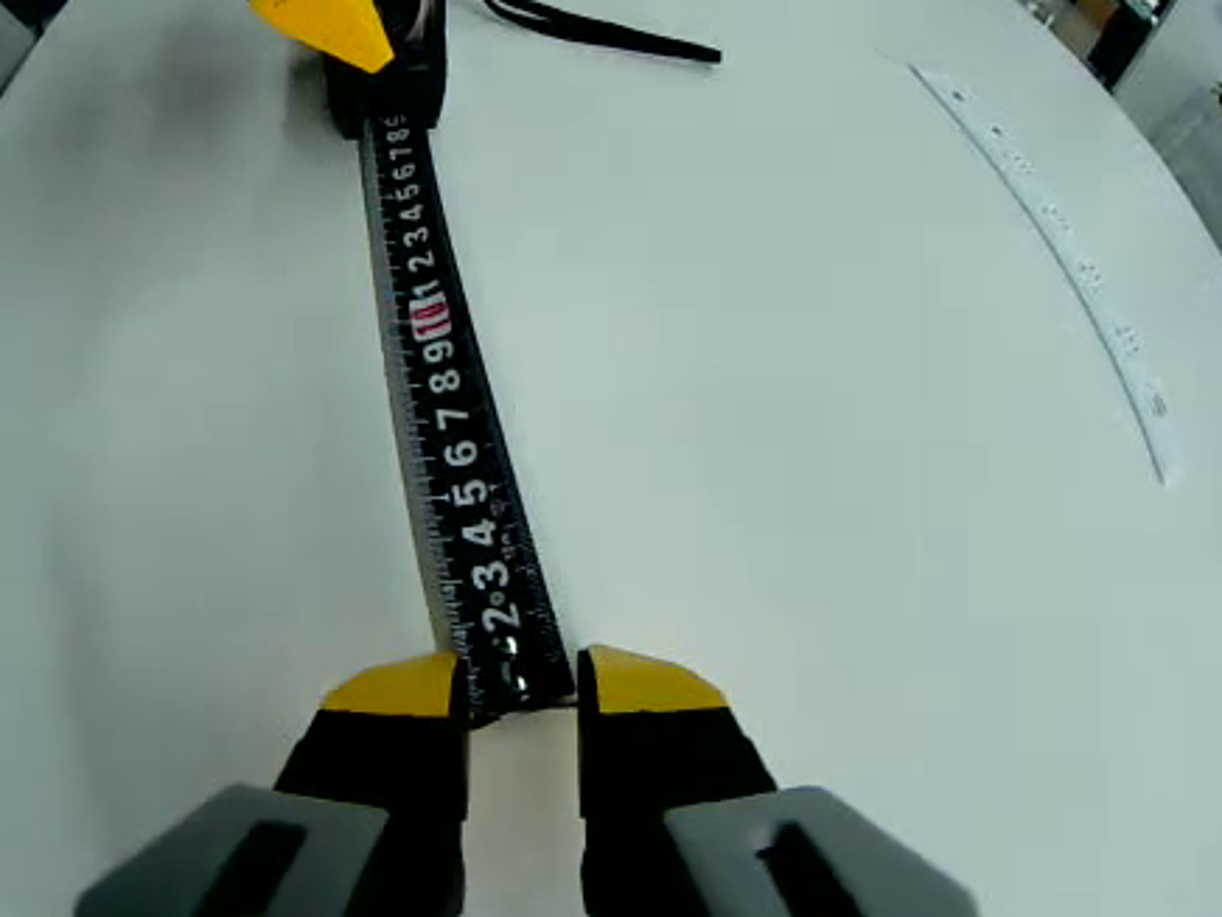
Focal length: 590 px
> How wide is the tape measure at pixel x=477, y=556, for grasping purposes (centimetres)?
2.5 cm
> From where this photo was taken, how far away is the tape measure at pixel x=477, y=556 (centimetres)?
12.4 cm
